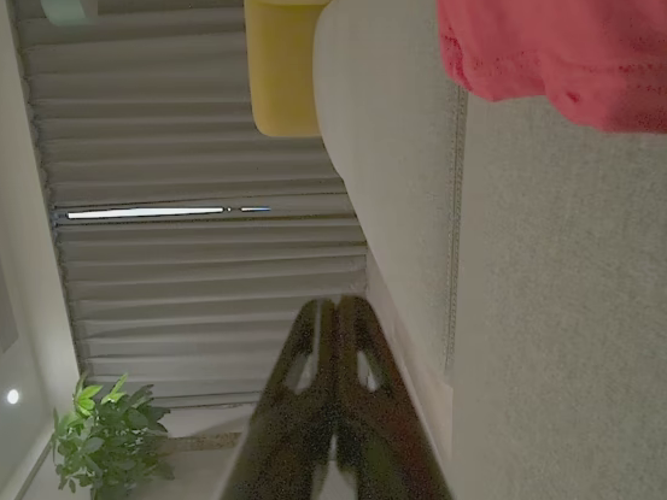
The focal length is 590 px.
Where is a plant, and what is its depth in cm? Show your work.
Location: (106, 439)
Opposite edges: (59, 485), (158, 406)
Apparent size = sqrt((158 - 59)**2 + (485 - 406)**2) = 127 px
Actual size ~ 78.1 cm
Distance = focal length * actual size / apparent size = 590 * 78.1 / 127 = 362.8 cm
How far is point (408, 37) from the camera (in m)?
0.626
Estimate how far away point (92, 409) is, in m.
3.674
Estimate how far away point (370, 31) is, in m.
0.863
